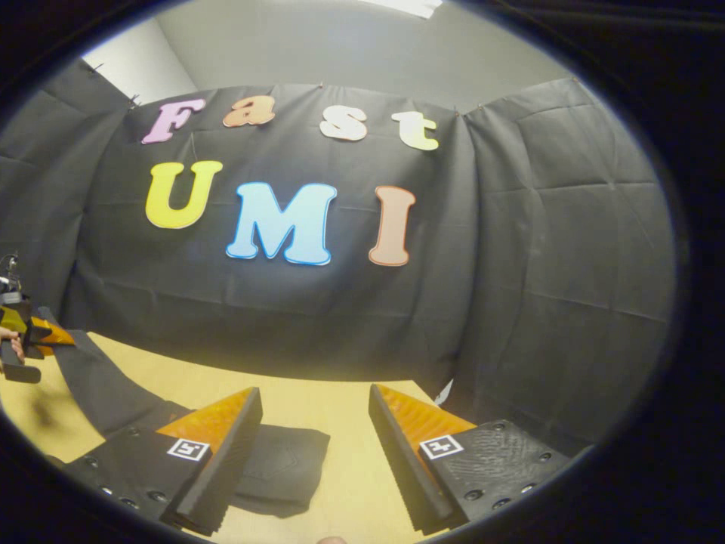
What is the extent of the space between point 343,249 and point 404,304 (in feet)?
0.993

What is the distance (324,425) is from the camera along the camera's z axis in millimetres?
390

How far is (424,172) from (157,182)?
1030 mm

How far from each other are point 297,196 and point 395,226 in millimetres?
347

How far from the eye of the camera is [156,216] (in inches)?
23.65

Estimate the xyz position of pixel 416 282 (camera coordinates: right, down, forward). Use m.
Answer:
(0.193, 0.043, 0.845)

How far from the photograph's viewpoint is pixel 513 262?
691 millimetres

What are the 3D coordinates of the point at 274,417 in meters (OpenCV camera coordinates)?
(-0.163, 0.336, 0.384)

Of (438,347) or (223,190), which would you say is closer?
(223,190)

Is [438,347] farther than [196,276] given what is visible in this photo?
Yes

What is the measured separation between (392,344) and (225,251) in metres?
0.665

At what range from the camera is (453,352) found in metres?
0.846

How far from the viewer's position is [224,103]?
2.203 feet

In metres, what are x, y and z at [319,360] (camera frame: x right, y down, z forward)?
(-0.131, 0.328, 0.737)

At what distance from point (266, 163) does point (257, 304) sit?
1.783 feet

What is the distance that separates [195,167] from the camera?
2.087 ft

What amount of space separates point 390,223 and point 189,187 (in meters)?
0.723

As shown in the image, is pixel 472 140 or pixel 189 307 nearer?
pixel 189 307

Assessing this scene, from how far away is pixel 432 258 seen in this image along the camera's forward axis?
85.0cm

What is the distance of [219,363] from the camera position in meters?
0.647

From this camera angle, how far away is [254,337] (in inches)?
26.82
